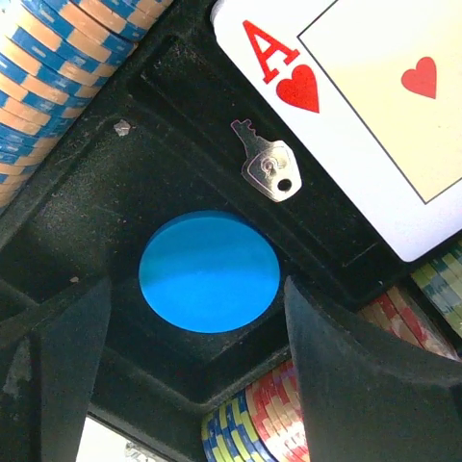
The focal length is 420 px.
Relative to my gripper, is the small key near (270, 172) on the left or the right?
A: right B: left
A
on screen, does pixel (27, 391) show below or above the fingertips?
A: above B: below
B
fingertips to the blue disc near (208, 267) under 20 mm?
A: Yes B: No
A
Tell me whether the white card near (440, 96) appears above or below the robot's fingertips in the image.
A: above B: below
A
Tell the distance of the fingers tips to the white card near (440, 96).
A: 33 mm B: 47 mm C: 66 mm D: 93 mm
D
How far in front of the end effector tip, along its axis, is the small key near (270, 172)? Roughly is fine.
18 mm.
